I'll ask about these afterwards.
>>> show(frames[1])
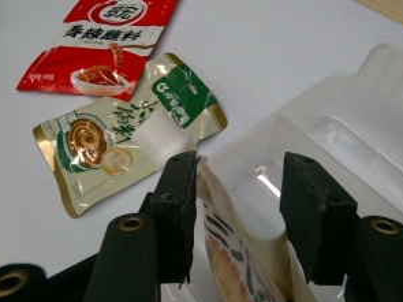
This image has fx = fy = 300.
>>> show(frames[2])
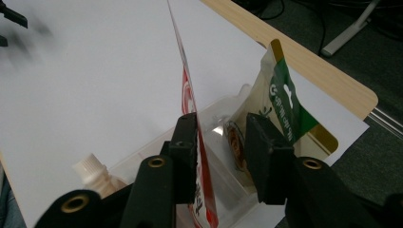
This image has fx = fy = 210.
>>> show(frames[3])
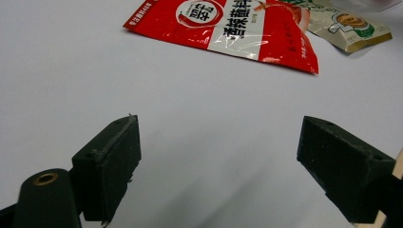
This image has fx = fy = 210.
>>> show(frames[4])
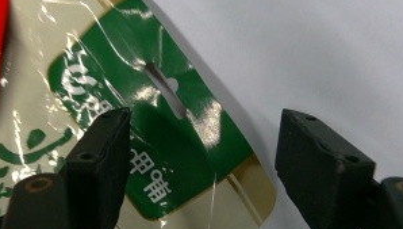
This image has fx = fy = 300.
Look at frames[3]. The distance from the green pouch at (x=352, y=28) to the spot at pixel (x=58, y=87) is 36 centimetres.
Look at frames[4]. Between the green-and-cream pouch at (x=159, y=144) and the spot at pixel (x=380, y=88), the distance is 9 centimetres.
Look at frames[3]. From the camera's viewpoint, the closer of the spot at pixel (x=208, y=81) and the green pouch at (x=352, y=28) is the spot at pixel (x=208, y=81).
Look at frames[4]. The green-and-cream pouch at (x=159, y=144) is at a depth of 11 centimetres.
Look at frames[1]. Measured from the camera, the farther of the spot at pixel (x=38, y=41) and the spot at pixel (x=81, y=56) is the spot at pixel (x=38, y=41).
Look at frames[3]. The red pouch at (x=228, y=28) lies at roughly 25 centimetres from the camera.
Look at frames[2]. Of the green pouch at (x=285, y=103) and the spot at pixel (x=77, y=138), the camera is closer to the green pouch at (x=285, y=103).
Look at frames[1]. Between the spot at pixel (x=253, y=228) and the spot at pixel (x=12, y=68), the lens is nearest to the spot at pixel (x=253, y=228).
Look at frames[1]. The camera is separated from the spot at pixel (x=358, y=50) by 34 centimetres.
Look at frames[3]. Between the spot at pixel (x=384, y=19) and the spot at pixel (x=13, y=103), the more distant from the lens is the spot at pixel (x=384, y=19).
